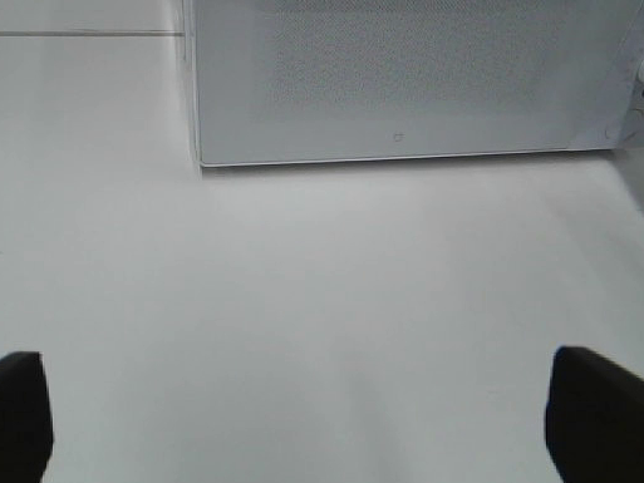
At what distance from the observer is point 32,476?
0.366ft

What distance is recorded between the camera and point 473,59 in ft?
1.55

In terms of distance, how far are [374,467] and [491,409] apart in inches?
3.47

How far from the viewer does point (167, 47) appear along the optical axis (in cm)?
64.2

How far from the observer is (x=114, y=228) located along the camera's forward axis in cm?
47.3

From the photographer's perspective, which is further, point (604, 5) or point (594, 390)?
point (604, 5)

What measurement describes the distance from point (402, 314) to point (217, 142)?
192 millimetres

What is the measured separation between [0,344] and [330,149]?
11.14 inches

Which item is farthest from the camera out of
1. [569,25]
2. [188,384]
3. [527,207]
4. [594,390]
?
[527,207]

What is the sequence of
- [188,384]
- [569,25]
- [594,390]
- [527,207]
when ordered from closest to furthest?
[594,390] → [188,384] → [569,25] → [527,207]

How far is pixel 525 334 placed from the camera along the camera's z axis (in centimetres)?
44.6

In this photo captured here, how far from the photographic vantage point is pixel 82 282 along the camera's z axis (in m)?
0.44

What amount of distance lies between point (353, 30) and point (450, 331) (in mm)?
222

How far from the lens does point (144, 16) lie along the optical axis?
675 mm

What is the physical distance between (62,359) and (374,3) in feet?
1.03

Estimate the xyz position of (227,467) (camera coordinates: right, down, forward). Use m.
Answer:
(-0.055, 0.132, 0.363)

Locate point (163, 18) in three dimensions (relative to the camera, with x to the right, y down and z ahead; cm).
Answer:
(-17.4, -24.6, 67.7)

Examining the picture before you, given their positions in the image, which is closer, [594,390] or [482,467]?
[594,390]

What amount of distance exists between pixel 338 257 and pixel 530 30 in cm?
22.0

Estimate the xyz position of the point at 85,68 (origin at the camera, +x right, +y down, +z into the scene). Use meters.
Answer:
(-0.232, -0.170, 0.603)

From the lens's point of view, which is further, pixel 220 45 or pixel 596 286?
pixel 596 286

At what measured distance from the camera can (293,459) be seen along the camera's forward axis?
37.0cm

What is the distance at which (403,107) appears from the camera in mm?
494
